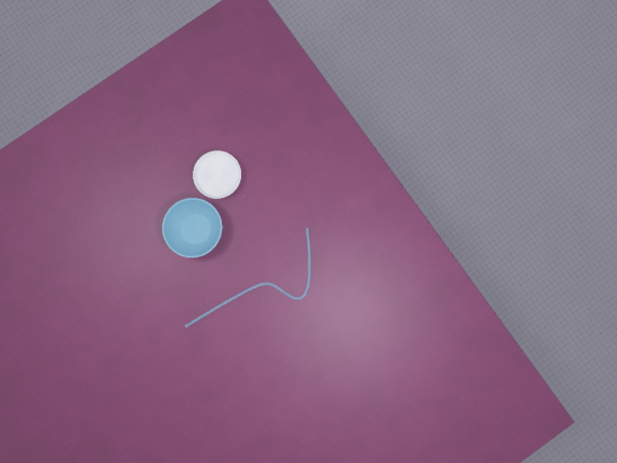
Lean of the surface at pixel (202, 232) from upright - 90°
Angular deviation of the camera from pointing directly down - 5°
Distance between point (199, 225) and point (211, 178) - 3.9 inches
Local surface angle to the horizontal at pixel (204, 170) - 1°
